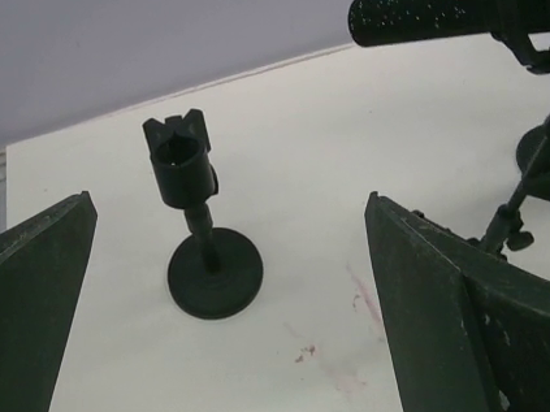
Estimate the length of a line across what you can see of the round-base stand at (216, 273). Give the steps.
True size ~ 10.7 cm
Opposite edges: (171, 290), (260, 258)
Size in the image = sqrt((260 - 171)**2 + (290 - 258)**2) = 95 px
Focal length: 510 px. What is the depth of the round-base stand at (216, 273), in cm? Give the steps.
Depth = focal length * true size / size in the image = 510 * 10.7 / 95 = 57.4 cm
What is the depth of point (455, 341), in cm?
8.7
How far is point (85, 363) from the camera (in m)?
0.539
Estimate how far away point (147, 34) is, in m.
0.705
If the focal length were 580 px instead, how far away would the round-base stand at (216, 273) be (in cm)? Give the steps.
Depth = focal length * true size / size in the image = 580 * 10.7 / 95 = 65.3 cm
